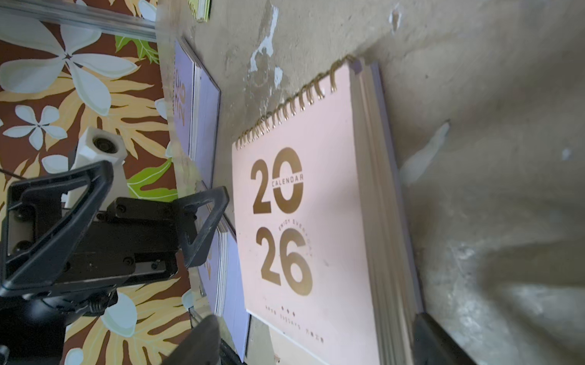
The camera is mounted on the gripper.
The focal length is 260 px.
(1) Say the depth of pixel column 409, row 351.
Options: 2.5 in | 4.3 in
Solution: 4.3 in
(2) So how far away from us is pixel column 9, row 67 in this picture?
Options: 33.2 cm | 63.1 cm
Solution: 63.1 cm
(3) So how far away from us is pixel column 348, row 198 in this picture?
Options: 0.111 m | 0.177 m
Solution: 0.111 m
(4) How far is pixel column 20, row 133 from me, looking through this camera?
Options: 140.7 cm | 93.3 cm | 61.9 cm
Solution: 61.9 cm
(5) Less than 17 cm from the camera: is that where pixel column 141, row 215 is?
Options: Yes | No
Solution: No
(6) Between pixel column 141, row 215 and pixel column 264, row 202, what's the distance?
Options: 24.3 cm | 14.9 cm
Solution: 14.9 cm
